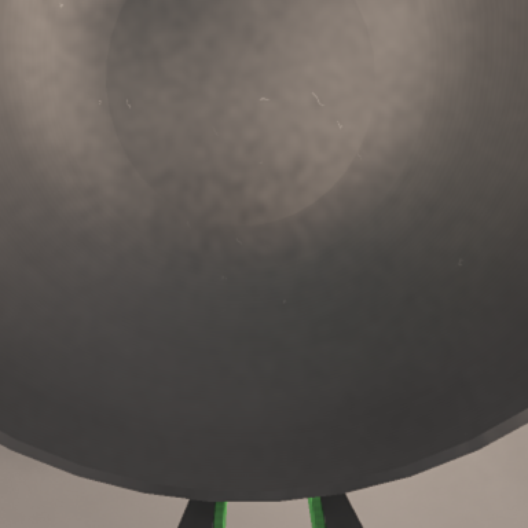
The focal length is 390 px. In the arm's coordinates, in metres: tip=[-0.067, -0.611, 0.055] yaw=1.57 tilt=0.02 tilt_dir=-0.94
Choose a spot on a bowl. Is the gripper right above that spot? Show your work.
Bowl: at (248, 233)
Spot straight below the gripper: (265, 423)
Error right in the picture ≈ -0.004 m
Error up in the picture ≈ 0.065 m
Picture right, in the arm's axes = (cos(yaw), sin(yaw)) = (cos(1.57), sin(1.57)) = (0.001, 1.000)
Picture up, in the arm's axes = (-sin(yaw), cos(yaw)) = (-1.000, 0.001)
Move = error right × picture right + error up × picture up = -0.004 × (0.001, 1.000) + 0.065 × (-1.000, 0.001) = (-0.065, -0.004) m
Target = tip + move = (-0.067, -0.611) + (-0.065, -0.004) = (-0.132, -0.615) m
Distance to move = √((-0.065)² + (-0.004)²) = 0.065 m
Lined up (within 0.02 m)? 0.065 ≥ 0.02, so no
